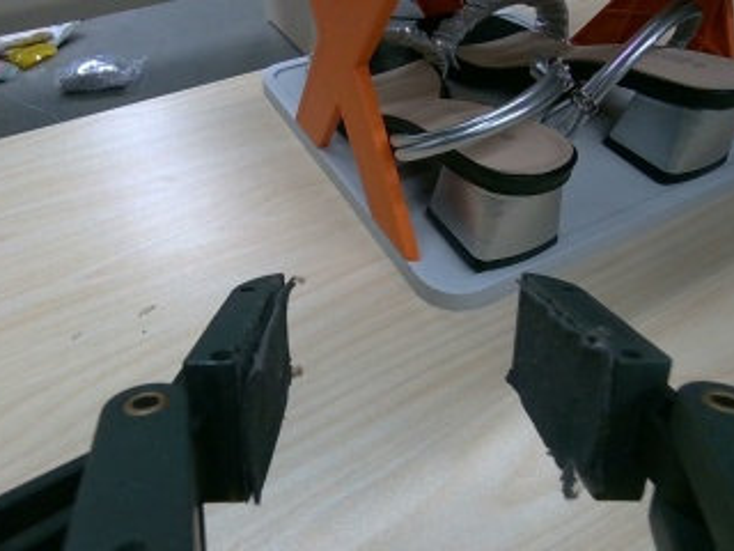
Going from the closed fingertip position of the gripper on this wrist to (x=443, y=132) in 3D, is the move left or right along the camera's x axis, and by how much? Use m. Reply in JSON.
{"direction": "right", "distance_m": 0.020}

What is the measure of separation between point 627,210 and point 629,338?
217 millimetres

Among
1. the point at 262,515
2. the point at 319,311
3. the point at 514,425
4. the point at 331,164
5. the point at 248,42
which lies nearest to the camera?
the point at 262,515

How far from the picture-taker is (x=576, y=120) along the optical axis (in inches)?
10.26

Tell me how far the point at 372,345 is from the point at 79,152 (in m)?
0.249

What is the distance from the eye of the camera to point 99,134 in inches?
13.55

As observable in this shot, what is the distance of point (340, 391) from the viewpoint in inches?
8.28

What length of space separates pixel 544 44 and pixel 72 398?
0.365 metres

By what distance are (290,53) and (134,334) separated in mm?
1872

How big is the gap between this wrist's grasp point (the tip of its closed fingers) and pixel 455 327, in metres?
0.123

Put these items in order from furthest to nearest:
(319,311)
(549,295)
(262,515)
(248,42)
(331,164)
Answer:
(248,42) > (331,164) > (319,311) > (262,515) > (549,295)

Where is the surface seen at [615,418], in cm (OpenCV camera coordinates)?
(3.7, 2.1, 7.3)

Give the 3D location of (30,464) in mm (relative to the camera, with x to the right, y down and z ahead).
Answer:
(-131, 74, 191)

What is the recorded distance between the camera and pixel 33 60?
1.870 meters

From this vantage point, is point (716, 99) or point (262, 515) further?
point (716, 99)

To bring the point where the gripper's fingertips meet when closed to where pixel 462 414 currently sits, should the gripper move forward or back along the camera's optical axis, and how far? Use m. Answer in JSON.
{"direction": "forward", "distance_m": 0.089}

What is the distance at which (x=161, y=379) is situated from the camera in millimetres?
215

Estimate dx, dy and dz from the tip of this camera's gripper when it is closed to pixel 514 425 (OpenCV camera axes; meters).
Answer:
(0.051, 0.053, 0.086)

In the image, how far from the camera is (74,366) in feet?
0.722

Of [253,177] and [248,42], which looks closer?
[253,177]

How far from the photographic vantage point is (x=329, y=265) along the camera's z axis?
25.8 cm

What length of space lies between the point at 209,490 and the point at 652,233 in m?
0.270

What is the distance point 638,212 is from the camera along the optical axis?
264 mm

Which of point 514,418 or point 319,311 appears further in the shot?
point 319,311

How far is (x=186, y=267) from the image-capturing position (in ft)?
0.848

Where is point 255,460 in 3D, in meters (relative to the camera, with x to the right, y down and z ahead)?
(-0.017, 0.029, 0.077)

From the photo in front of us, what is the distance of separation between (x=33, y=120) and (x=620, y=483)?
197.0 centimetres
